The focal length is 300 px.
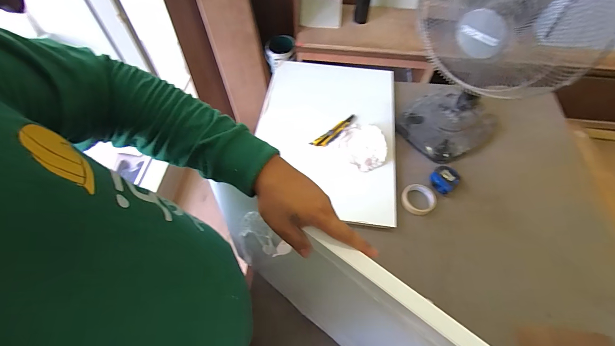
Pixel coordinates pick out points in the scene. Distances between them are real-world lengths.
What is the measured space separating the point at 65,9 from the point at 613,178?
2.392 metres

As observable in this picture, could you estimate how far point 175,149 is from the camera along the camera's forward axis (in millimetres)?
360

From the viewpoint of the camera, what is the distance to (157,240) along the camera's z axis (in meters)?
0.272

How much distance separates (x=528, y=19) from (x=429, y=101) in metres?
0.379

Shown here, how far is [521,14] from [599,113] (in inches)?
62.87

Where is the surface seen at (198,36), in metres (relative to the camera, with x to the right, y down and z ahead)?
(-0.513, -0.643, 1.386)

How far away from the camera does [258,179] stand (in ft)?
1.099

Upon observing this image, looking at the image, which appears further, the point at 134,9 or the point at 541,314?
the point at 134,9

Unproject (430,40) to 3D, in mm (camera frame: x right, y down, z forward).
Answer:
(622, -673, 1497)

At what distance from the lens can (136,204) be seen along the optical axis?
0.268 meters

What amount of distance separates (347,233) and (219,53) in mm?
1332

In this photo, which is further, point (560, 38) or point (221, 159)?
point (560, 38)

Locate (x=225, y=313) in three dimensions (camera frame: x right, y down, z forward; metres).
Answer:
(-0.090, 0.155, 0.324)

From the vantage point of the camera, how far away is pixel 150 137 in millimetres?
355

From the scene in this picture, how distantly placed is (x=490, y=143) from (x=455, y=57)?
0.768 m

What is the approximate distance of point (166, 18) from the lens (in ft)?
4.393

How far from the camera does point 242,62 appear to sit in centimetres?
144.7

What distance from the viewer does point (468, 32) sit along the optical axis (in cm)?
63.8

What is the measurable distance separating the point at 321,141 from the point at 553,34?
4.390 ft

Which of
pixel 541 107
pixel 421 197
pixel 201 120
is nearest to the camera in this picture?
pixel 201 120

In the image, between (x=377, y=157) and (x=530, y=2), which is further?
(x=377, y=157)

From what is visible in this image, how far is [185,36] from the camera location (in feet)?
4.577

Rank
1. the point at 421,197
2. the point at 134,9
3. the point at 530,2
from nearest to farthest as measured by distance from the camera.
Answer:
the point at 530,2
the point at 421,197
the point at 134,9
